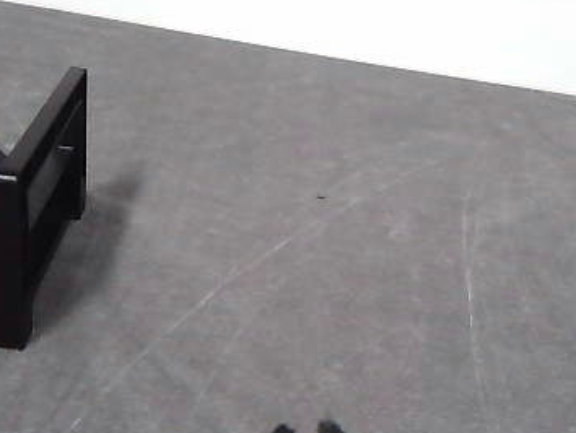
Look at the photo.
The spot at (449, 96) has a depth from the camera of 66.8 cm.
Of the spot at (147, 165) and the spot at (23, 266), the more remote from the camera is the spot at (147, 165).
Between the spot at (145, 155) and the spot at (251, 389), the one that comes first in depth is the spot at (251, 389).
